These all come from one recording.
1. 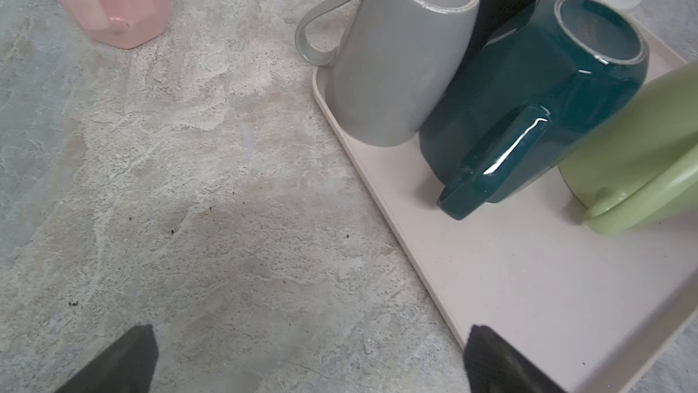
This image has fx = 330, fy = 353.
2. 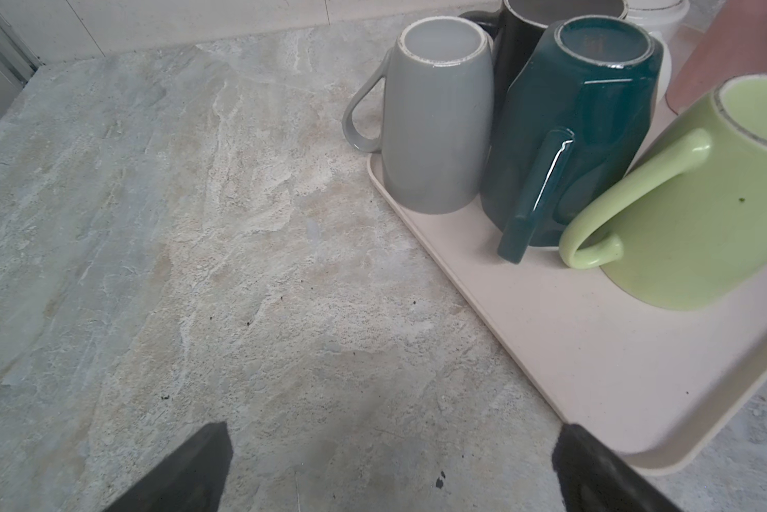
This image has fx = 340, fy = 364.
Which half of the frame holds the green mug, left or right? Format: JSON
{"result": "right"}

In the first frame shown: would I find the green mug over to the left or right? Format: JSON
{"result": "right"}

